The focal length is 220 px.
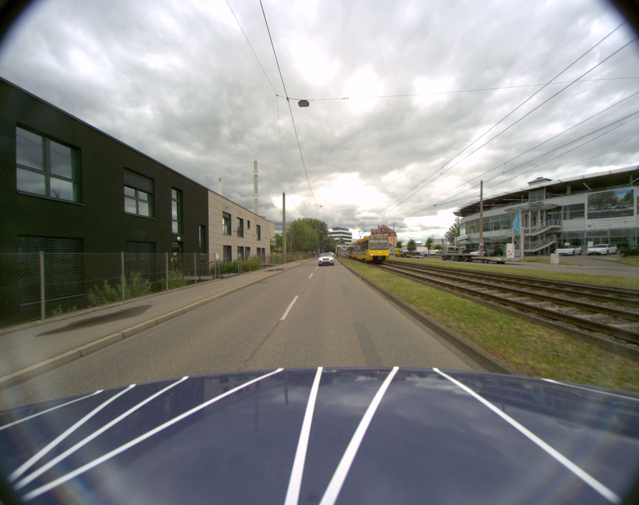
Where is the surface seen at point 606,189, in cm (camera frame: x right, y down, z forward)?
(4316, -995, 3388)

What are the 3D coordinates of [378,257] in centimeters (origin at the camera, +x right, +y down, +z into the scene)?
(683, 23, 2656)

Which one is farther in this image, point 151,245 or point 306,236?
point 306,236

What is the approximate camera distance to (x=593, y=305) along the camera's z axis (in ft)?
21.9

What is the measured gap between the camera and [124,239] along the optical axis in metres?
11.6

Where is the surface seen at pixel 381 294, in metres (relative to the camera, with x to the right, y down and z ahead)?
(2.18, 1.40, 8.05)

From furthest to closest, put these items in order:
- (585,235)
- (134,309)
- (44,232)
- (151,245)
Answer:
(585,235) > (151,245) > (44,232) > (134,309)

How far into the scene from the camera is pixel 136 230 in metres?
12.3

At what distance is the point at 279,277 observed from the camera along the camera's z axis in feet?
55.6

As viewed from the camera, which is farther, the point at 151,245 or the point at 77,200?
the point at 151,245

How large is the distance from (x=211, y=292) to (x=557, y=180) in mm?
52437

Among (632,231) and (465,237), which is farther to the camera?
(465,237)

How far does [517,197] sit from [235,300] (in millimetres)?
61010

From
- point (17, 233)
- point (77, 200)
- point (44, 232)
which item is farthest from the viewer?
point (77, 200)

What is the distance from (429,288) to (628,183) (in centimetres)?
5777

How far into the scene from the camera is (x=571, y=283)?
984cm

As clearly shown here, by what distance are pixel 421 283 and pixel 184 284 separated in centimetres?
1227

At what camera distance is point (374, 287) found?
9590 mm

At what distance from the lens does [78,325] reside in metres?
5.46

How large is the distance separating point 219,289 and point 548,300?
503 inches

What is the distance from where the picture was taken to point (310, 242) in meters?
67.8

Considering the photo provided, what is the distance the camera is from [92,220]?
9968mm

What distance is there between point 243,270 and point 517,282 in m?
18.8
